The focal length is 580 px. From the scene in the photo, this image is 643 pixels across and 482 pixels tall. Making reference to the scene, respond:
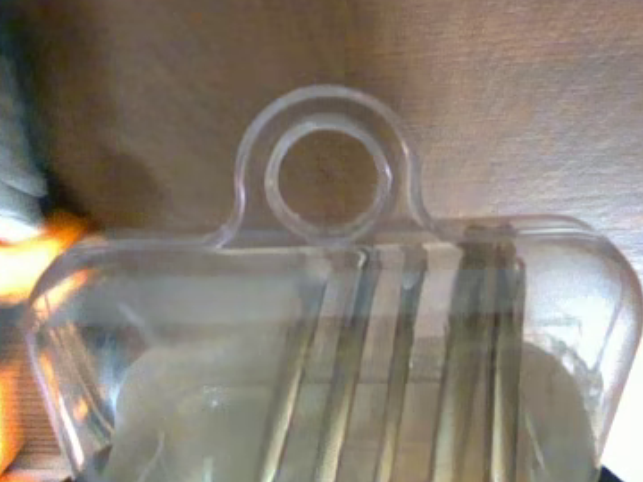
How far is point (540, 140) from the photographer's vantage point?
13.6cm

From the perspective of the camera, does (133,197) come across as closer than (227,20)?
No

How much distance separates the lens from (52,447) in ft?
0.636

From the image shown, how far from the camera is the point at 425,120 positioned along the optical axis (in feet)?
0.455

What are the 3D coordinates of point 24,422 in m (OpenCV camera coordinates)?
(-0.096, 0.059, 0.189)

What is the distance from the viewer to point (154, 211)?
0.518 ft

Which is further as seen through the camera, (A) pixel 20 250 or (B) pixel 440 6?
(A) pixel 20 250

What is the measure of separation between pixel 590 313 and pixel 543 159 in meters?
0.044

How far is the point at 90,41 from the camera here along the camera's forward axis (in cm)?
14.2

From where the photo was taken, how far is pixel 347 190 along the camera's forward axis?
0.147 metres

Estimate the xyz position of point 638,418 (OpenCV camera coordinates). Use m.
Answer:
(0.091, 0.051, 0.163)

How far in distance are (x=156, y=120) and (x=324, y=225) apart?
5.0 centimetres

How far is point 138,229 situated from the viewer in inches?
6.32

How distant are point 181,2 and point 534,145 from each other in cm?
9.0

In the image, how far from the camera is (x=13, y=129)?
15.5 centimetres

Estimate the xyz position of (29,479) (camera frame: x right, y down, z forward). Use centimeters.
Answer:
(-9.7, 8.0, 19.4)

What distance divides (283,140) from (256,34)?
0.025 meters

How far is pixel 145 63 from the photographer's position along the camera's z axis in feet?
0.468

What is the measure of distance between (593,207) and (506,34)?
0.156 feet
